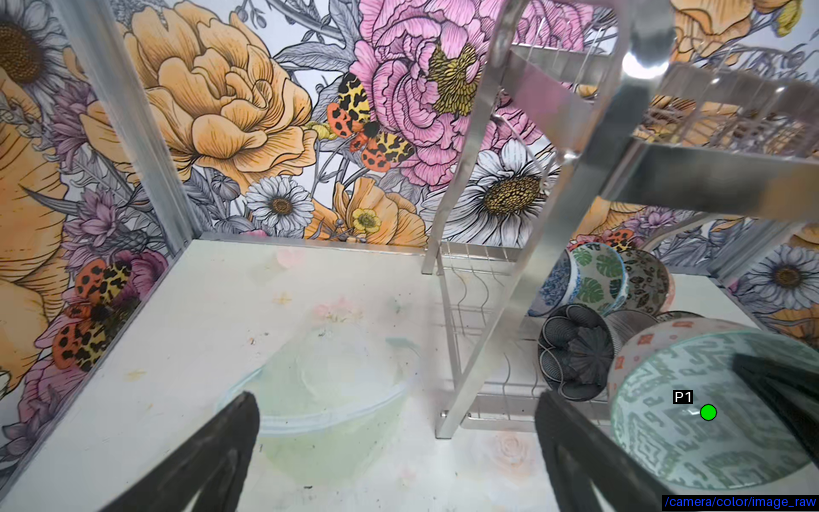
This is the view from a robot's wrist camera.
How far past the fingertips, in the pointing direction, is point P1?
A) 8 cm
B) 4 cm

A

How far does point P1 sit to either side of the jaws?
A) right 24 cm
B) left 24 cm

A

